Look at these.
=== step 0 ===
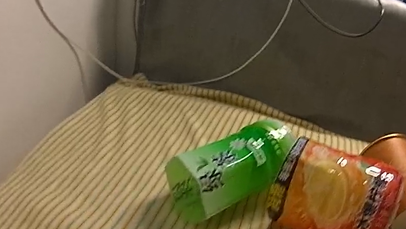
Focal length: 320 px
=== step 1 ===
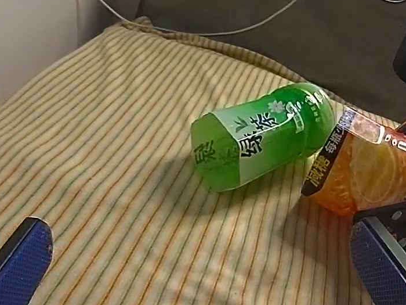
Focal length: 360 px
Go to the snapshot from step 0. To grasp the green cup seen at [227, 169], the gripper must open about 5 centimetres.
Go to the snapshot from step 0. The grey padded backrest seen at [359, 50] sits 43 centimetres from the camera.
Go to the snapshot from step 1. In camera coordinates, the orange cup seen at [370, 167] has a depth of 23 centimetres.
